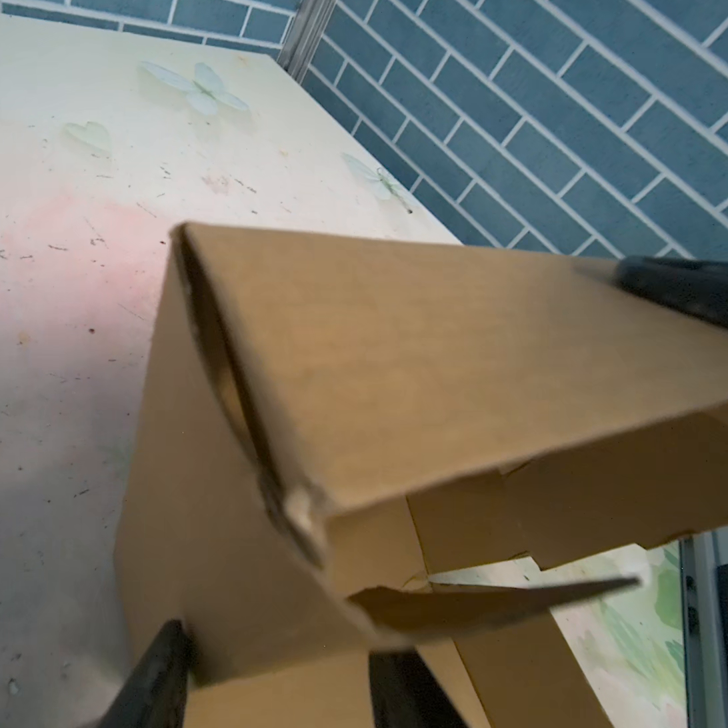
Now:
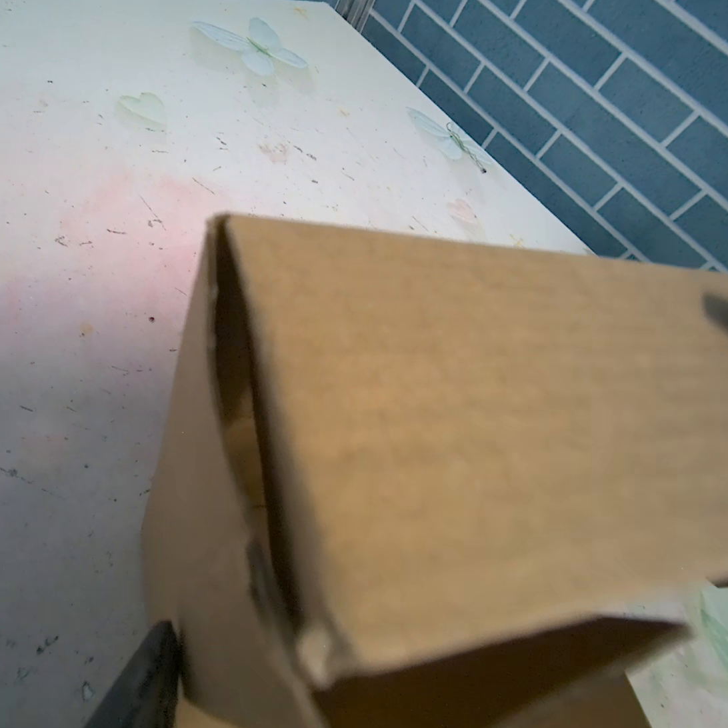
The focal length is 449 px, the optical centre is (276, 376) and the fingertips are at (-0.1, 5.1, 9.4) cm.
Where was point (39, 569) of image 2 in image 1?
out of view
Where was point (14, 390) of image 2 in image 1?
out of view
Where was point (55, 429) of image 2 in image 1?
out of view
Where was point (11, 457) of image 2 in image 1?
out of view
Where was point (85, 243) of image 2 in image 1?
[25, 257]
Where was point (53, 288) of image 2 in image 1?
out of view
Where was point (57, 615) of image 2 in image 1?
out of view
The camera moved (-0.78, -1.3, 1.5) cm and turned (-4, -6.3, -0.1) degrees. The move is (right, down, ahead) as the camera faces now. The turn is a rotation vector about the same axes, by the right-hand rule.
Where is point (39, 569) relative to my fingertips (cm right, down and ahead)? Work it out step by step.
Same point in image 1: out of view, so can't triangulate
Depth by eye ≈ 16.5 cm
Right of the camera ≈ -8.7 cm
Down from the camera ≈ 6.5 cm
Offset = (right, down, depth) − fingertips = (-8.7, 6.5, 16.5) − (-0.1, 5.1, 9.4) = (-8.6, 1.4, 7.1) cm
Between the fingers? no
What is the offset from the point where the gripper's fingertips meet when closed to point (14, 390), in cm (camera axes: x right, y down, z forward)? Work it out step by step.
Same point in image 1: out of view, so can't triangulate
Depth by eye ≈ 19.5 cm
Right of the camera = (x − centre x) × depth ÷ focal length = (14 − 276) × 19.5 ÷ 449 = -11.4 cm
Down from the camera = (y − centre y) × depth ÷ focal length = (390 − 376) × 19.5 ÷ 449 = 0.6 cm
Offset = (right, down, depth) − fingertips = (-11.4, 0.6, 19.5) − (-0.1, 5.1, 9.4) = (-11.3, -4.5, 10.1) cm
Between the fingers? no
